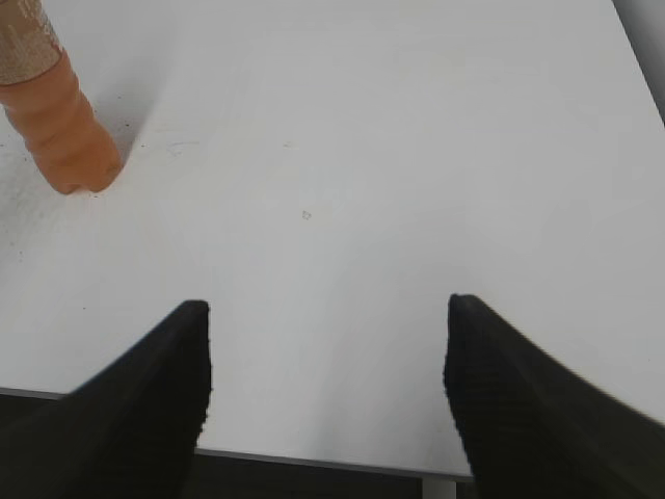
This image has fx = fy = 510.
- Is it the case that the point at column 293, row 471 is closer to the camera than the point at column 643, row 113?
= Yes
- The point at column 35, row 200 further away than the point at column 261, row 479?
= Yes
- How far off is the point at column 317, row 209 from whoever took this picture? I need it in cm. Number only.
= 40.8
- How far back from the lens is the point at column 542, row 45? I need it in cm. Number only.
= 53.1
- From the viewpoint of this shot, is the point at column 164, row 171 under 30 cm away?
= No
- How far is the point at column 164, row 171 located from the point at column 317, row 209? I need it in cm. Number only.
= 13.9
